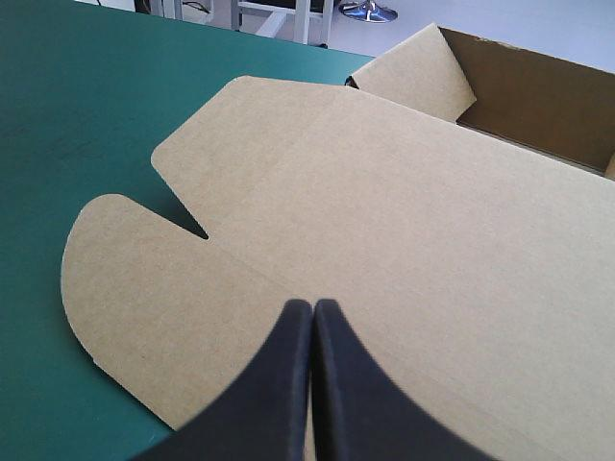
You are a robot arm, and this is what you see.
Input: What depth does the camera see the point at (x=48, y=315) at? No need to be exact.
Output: About 31 cm
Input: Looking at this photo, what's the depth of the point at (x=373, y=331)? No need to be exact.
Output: About 28 cm
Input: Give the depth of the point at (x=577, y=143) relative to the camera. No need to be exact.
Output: About 51 cm
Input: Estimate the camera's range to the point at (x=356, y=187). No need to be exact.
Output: About 34 cm
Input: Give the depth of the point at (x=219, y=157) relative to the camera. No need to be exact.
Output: About 37 cm
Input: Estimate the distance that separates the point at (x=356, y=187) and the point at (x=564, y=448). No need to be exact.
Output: About 19 cm
